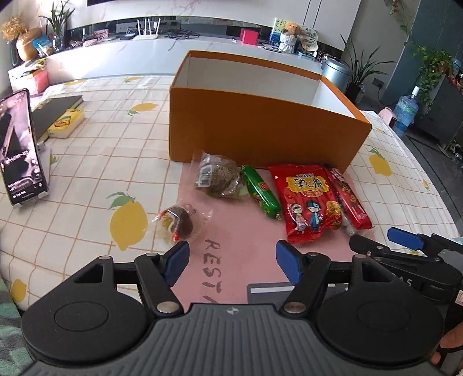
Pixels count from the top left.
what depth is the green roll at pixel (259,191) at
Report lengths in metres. 0.264
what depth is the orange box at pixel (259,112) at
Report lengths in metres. 0.241
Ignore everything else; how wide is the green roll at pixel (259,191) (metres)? 0.023
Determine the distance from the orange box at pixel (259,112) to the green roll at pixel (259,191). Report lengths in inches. 3.8
